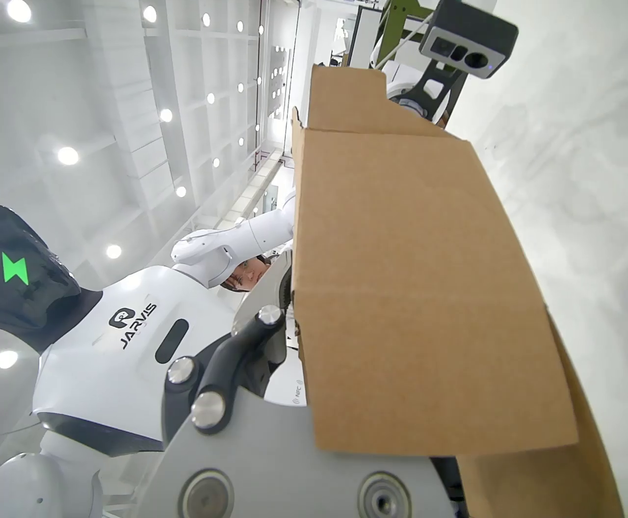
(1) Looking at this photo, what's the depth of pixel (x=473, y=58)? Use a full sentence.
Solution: Seen from the camera, pixel (x=473, y=58) lies at a depth of 173 millimeters.
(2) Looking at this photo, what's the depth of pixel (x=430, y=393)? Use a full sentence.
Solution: Seen from the camera, pixel (x=430, y=393) lies at a depth of 54 millimeters.
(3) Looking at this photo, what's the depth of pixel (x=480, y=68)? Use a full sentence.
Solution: Seen from the camera, pixel (x=480, y=68) lies at a depth of 177 millimeters.
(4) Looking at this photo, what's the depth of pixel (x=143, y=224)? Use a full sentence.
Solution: Seen from the camera, pixel (x=143, y=224) lies at a depth of 3822 millimeters.
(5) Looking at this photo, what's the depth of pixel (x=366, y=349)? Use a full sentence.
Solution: Seen from the camera, pixel (x=366, y=349) lies at a depth of 58 millimeters.
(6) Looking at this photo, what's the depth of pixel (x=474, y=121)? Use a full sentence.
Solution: Seen from the camera, pixel (x=474, y=121) lies at a depth of 412 millimeters.
